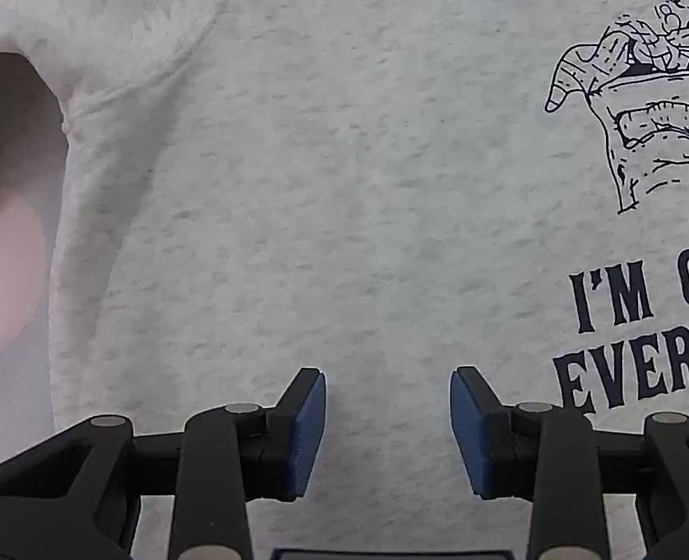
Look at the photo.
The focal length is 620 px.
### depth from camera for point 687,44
Roughly 0.20 metres.

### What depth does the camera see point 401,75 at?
The camera is 0.20 metres from point 401,75.

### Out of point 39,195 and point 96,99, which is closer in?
The nearer one is point 96,99.

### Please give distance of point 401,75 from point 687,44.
Estimated: 0.12 metres.

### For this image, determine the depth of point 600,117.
Depth: 0.19 metres.

